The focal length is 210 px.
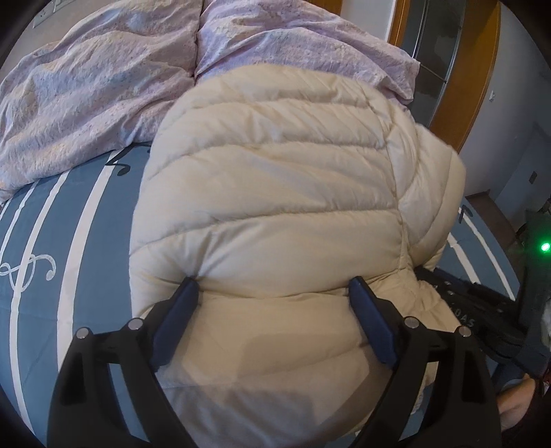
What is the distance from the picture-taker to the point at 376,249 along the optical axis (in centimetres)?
12.4

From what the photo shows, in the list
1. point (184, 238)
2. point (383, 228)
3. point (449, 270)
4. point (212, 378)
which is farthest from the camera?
point (449, 270)

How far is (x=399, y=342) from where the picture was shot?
6.4 centimetres

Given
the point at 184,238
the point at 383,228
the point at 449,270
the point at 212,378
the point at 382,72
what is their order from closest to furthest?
the point at 212,378, the point at 184,238, the point at 383,228, the point at 449,270, the point at 382,72

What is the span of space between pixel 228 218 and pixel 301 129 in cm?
7.1

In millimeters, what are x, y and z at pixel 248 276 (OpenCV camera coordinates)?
(-13, 27, 107)

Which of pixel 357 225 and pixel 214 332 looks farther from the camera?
pixel 357 225

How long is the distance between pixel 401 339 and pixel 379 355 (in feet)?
0.043

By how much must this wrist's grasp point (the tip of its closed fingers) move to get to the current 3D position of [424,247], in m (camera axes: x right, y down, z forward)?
(0.134, -0.014, 0.023)

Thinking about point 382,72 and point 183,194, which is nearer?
point 183,194

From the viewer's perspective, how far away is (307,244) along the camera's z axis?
0.367 ft

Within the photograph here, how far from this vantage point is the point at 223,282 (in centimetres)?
10.8

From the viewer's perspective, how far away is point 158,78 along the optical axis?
0.272m

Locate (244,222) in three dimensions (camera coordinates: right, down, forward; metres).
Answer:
(-0.015, -0.001, 0.107)

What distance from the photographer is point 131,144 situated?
323 mm

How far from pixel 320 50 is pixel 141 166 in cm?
37.1

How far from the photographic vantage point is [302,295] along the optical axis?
11.2cm

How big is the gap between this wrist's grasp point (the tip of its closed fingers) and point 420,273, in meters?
0.148

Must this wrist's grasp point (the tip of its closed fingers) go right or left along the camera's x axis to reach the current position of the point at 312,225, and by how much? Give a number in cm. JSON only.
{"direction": "right", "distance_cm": 2.1}

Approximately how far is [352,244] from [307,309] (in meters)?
0.046

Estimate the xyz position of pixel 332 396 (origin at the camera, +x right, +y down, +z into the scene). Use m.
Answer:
(0.028, 0.083, 0.074)

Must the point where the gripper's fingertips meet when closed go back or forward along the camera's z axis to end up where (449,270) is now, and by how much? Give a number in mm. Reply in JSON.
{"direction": "forward", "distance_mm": 83}

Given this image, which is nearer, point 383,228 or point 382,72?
point 383,228

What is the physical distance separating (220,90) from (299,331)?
158 mm

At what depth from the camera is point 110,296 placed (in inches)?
5.84

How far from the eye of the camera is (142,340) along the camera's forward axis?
6.2 cm
